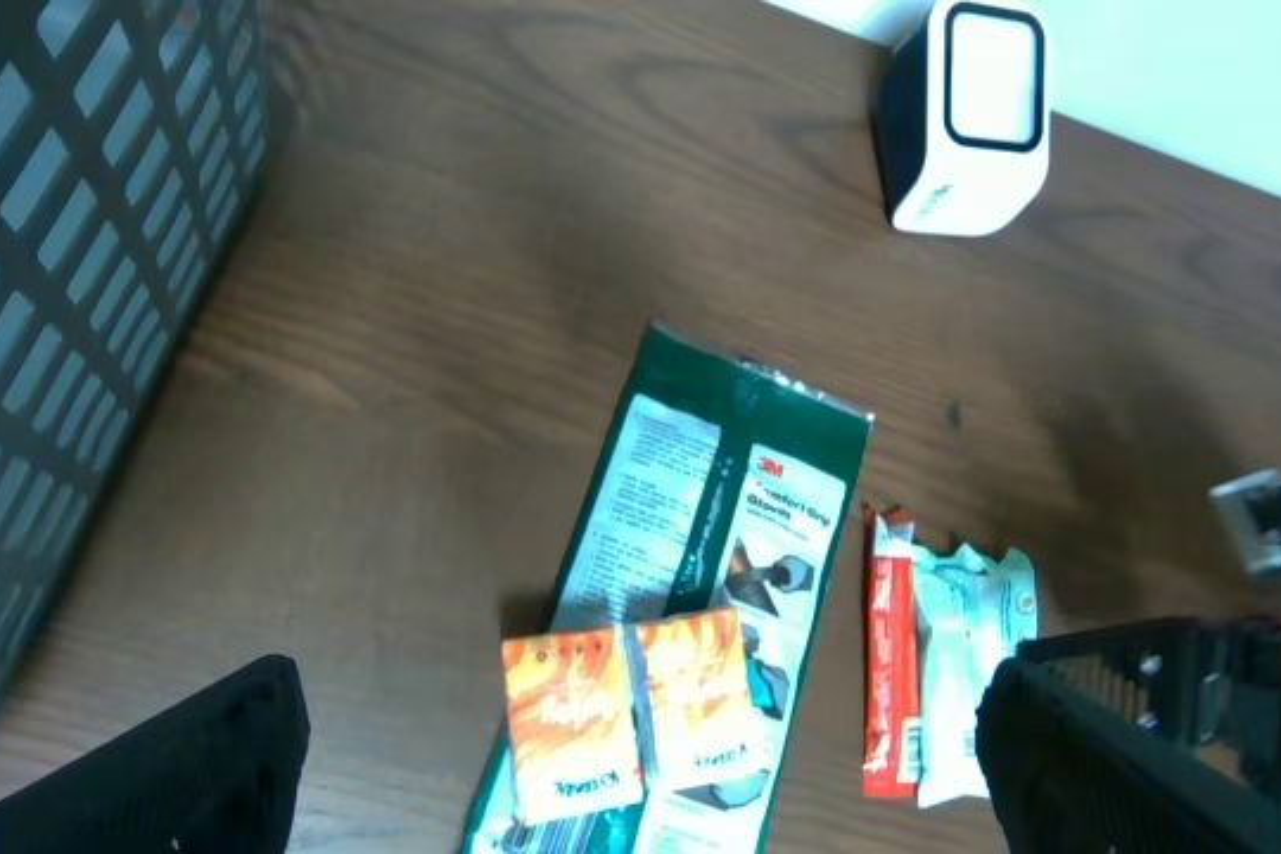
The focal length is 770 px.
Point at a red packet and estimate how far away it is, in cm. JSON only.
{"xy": [893, 750], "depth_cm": 39.5}
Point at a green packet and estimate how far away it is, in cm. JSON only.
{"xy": [708, 530], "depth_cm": 40.2}
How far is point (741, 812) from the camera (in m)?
0.367
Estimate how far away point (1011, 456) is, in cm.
47.7
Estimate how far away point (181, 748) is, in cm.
7.1
